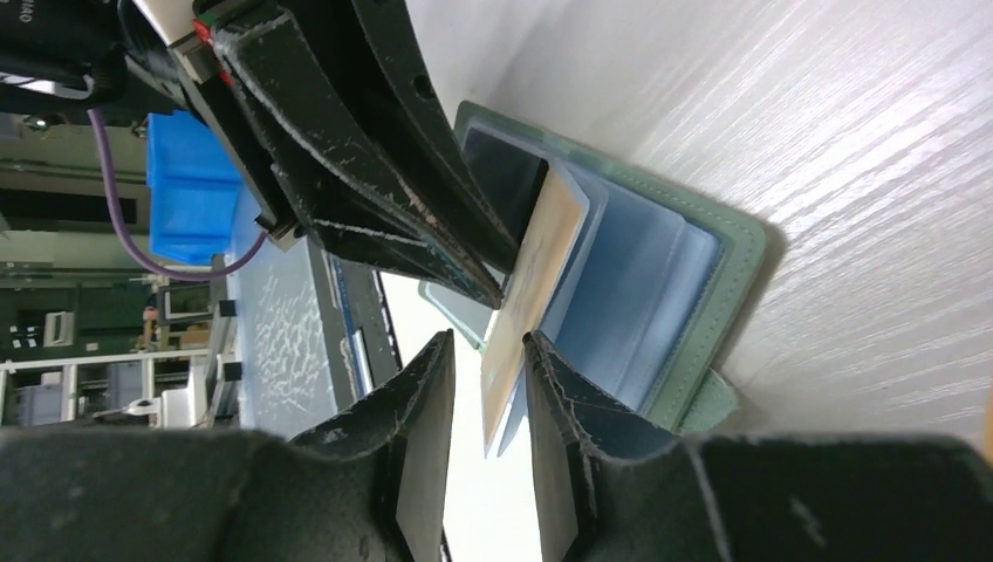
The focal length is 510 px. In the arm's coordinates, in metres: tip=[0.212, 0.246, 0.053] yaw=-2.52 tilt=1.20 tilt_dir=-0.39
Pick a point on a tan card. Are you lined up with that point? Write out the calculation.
Tan card: pixel (556, 217)
Going straight down, the gripper lands at: (588, 332)
Error right in the picture ≈ 0.002 m
Error up in the picture ≈ 0.038 m
Picture right, in the arm's axes = (cos(yaw), sin(yaw)) = (cos(-2.52), sin(-2.52)) = (-0.813, -0.582)
Picture up, in the arm's axes = (-sin(yaw), cos(yaw)) = (0.582, -0.813)
Move = error right × picture right + error up × picture up = 0.002 × (-0.813, -0.582) + 0.038 × (0.582, -0.813) = (0.020, -0.032) m
Goal = tip + move = (0.212, 0.246) + (0.020, -0.032) = (0.232, 0.214) m
Distance to move = √(0.020² + (-0.032)²) = 0.038 m
Lined up (within 0.02 m)? 0.038 ≥ 0.02, so no
